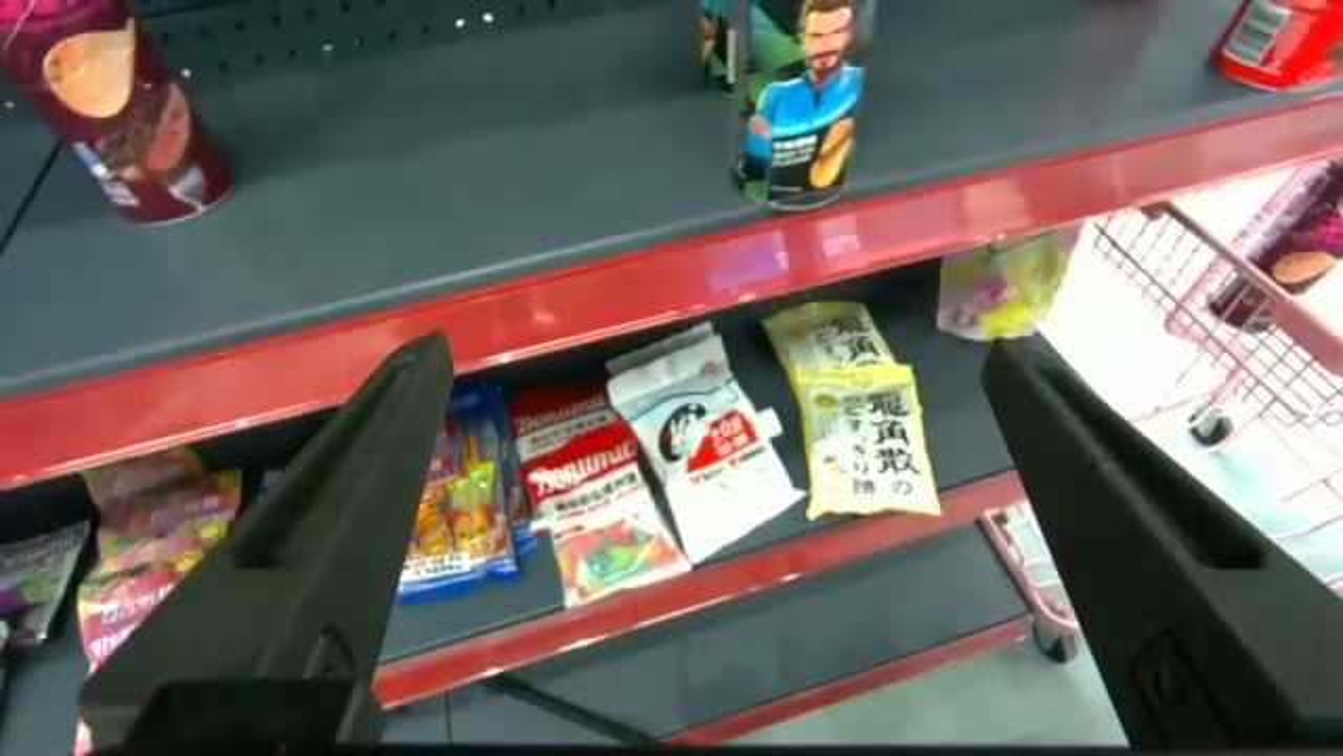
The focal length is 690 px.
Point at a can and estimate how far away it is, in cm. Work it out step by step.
Location: (80, 61)
Opposite edges: (57, 136), (164, 65)
Apparent size = √((164 - 57)² + (136 - 65)²) = 128 px
Actual size ≈ 6.5 cm
Distance = focal length · actual size / apparent size = 690 · 6.5 / 128 = 35.0 cm
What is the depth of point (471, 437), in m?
0.759
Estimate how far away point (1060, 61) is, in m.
0.447
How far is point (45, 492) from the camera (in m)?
0.772
